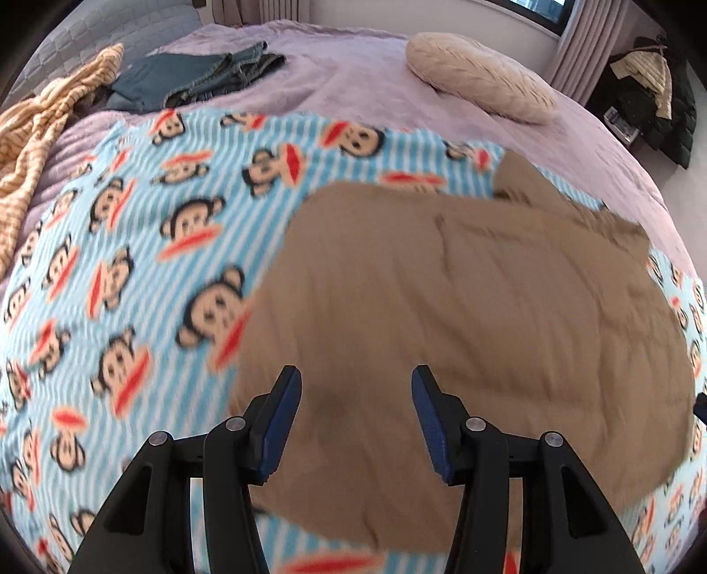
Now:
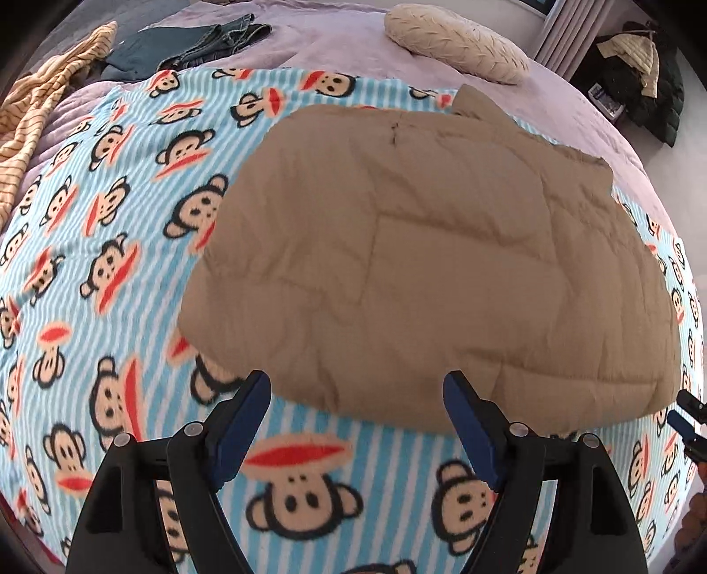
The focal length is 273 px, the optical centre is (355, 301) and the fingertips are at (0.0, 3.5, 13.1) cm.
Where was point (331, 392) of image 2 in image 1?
[369, 532]
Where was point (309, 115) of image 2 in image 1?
[337, 198]
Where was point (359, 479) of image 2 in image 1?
out of view
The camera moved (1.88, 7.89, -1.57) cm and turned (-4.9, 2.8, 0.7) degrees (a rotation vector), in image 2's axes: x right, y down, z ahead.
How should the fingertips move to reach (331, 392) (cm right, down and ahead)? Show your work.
In image 1: (369, 532)
Lens distortion: too large to triangulate
Estimated depth ≈ 14.8 cm
Right of the camera ≈ -1.4 cm
Down from the camera ≈ 5.2 cm
From the fingertips = (right, down, depth) − fingertips = (-1.4, 5.2, 14.8) − (0.0, 3.5, 13.1) = (-1.4, 1.7, 1.7) cm
Between the fingers? no
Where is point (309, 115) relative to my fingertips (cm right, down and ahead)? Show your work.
In image 1: (337, 198)
Lens distortion: too large to triangulate
Estimated depth ≈ 19.8 cm
Right of the camera ≈ -4.1 cm
Down from the camera ≈ -16.5 cm
From the fingertips = (right, down, depth) − fingertips = (-4.1, -16.5, 19.8) − (0.0, 3.5, 13.1) = (-4.1, -20.0, 6.7) cm
Between the fingers? no
